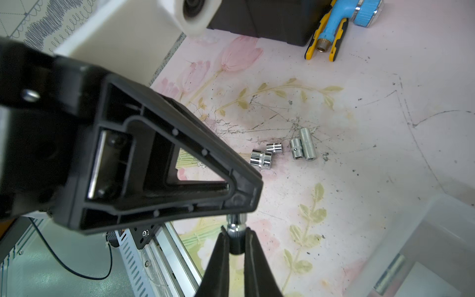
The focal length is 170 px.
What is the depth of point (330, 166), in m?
0.249
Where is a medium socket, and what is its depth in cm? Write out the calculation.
Location: (305, 136)
Edge pixels: (303, 128), (311, 160)
Span in the image = sqrt((311 - 303)^2 + (160 - 128)^2) = 33 px
Real span ≈ 5.0 cm
Distance = focal length * real span / span in the image = 170 * 5.0 / 33 = 25.8 cm
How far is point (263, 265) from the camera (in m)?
0.069
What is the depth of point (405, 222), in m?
0.197
